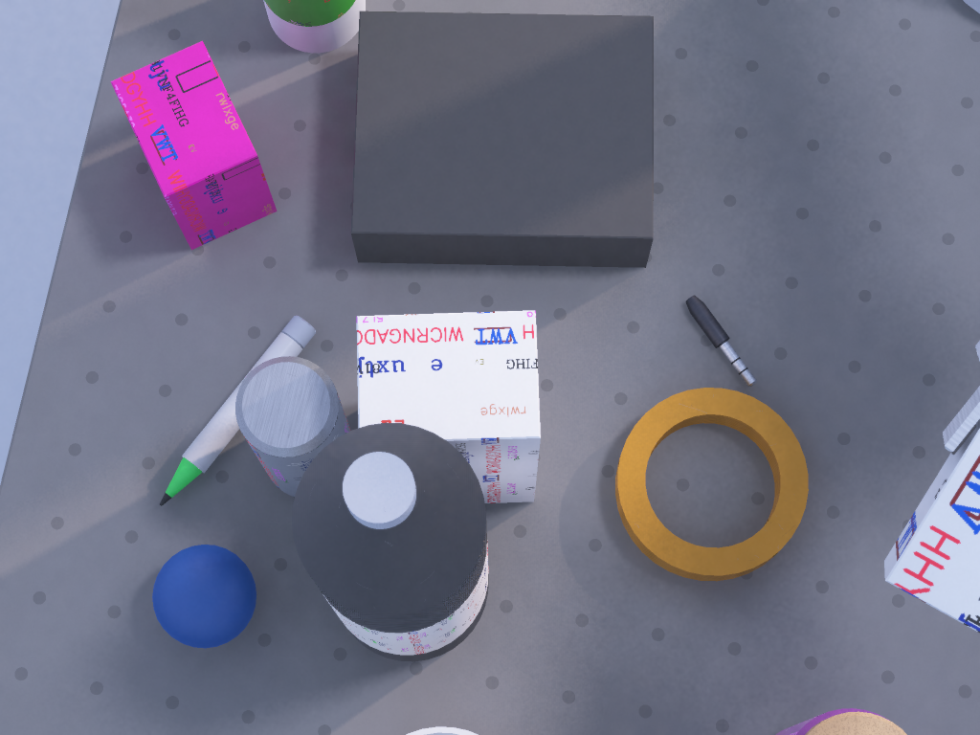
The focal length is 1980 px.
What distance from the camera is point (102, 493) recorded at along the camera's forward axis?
1132 mm

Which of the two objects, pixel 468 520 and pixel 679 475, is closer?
pixel 468 520

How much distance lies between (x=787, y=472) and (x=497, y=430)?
8.99 inches

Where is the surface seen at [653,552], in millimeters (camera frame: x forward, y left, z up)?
(1099, -91, -103)

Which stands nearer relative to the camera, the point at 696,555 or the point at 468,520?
the point at 468,520

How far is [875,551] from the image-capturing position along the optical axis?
3.683 ft

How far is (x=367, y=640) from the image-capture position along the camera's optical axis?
103.7 centimetres

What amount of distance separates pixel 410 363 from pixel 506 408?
5.2 centimetres

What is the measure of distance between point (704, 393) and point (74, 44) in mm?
1051

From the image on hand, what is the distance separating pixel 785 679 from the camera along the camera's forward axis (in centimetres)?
110.6

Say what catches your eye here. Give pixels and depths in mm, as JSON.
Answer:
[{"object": "box", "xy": [459, 389], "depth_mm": 957}, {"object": "ball", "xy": [204, 596], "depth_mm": 1062}]

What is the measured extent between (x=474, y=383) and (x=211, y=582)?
0.21m

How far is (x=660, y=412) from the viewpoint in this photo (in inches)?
44.00

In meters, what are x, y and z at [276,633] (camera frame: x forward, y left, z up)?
(1.113, 0.121, -0.150)

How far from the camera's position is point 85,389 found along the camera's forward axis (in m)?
1.15

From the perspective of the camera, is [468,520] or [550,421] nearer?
[468,520]

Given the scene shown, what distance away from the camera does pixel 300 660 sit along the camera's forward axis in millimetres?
1110

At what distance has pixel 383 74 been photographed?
3.703 feet
